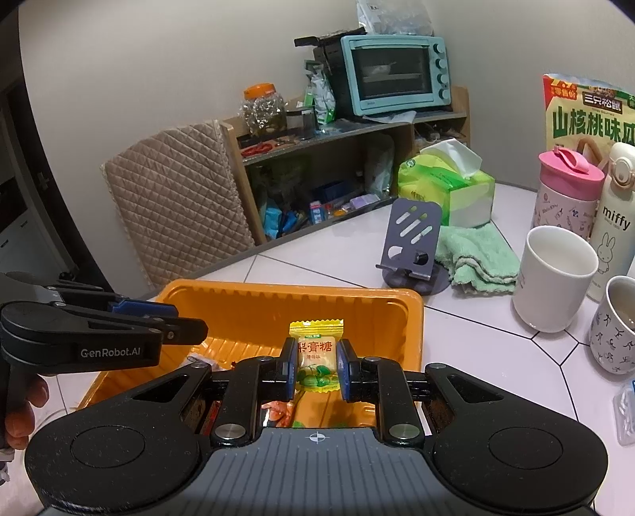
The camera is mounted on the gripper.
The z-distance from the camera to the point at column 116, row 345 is 4in.
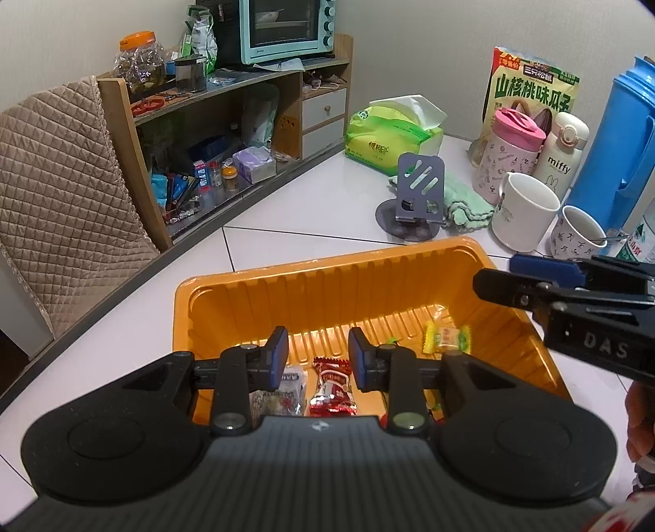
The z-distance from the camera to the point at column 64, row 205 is 23in.
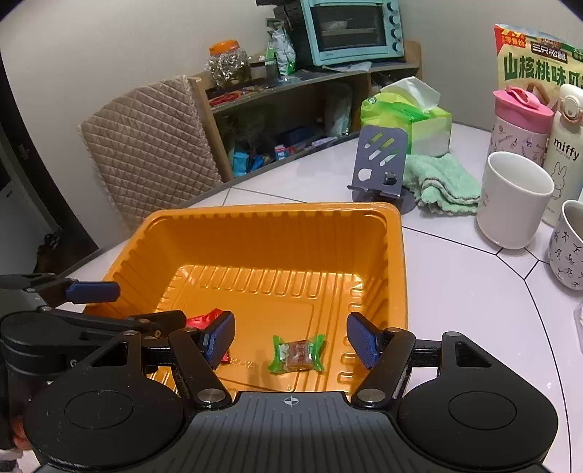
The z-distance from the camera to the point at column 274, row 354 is 8in.
